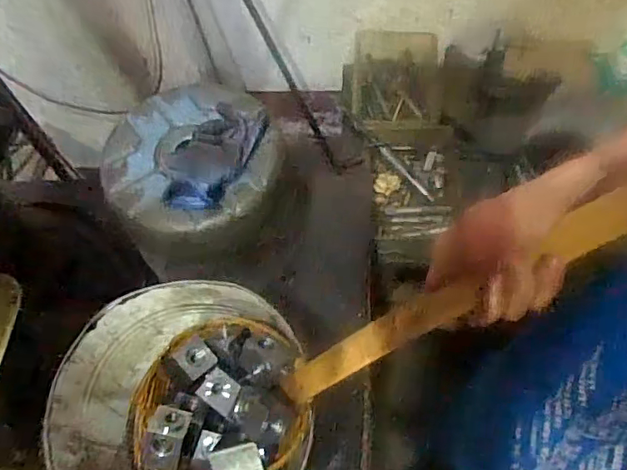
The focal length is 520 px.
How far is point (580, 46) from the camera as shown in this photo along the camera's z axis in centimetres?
109.5

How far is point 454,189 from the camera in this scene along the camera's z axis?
0.995 metres

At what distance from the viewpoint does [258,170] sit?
1.984ft

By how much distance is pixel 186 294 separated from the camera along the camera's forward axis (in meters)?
0.521

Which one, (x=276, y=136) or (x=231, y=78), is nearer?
(x=231, y=78)

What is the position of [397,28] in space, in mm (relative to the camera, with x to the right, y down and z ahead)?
(207, -502, 1308)

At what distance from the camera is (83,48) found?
1.042m

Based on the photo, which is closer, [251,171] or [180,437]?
[180,437]

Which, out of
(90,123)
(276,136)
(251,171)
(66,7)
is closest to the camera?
(251,171)

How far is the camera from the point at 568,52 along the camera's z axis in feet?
3.614

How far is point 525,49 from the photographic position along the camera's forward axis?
111.2cm

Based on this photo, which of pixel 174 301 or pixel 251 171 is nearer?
pixel 174 301

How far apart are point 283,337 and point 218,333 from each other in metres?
0.057

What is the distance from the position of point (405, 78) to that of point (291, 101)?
15.82 inches

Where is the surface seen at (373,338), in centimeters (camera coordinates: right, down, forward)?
(4.6, 7.9, 39.2)

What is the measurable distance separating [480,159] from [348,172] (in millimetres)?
263

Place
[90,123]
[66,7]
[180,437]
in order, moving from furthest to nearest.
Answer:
[90,123] → [66,7] → [180,437]

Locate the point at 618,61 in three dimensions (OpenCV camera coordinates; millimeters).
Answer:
(633, -359, 1091)

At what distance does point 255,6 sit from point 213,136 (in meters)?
0.753

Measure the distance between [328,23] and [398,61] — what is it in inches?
8.69

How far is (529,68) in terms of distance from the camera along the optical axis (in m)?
1.126

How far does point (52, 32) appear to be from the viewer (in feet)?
3.294

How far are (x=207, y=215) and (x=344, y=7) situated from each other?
0.862m
